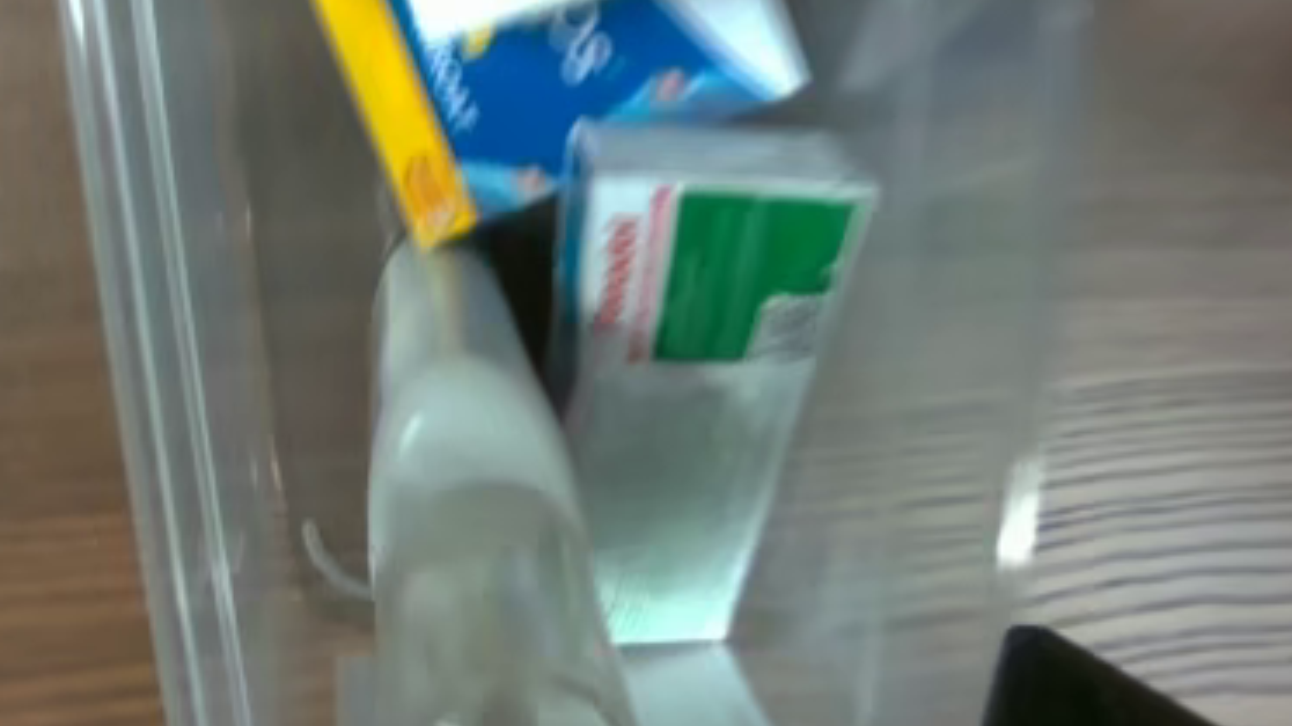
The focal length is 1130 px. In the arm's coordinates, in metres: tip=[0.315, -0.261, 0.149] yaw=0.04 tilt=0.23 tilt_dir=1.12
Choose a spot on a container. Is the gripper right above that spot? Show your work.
Container: pixel (810, 713)
Where the gripper would land: (407, 293)
Offset right in the image ≈ 0.107 m
Offset up in the image ≈ -0.127 m
Image right, in the arm's axes = (cos(yaw), sin(yaw)) = (cos(0.04), sin(0.04)) = (0.999, 0.040)
Image up, in the arm's axes = (-sin(yaw), cos(yaw)) = (-0.040, 0.999)
Move = offset right × image right + offset up × image up = 0.107 × (0.999, 0.040) + (-0.127) × (-0.040, 0.999) = (0.112, -0.123) m
New position = tip + move = (0.315, -0.261) + (0.112, -0.123) = (0.427, -0.384) m
Distance to move = √(0.112² + (-0.123)²) = 0.166 m
Lined up (within 0.02 m)? 0.166 ≥ 0.02, so no
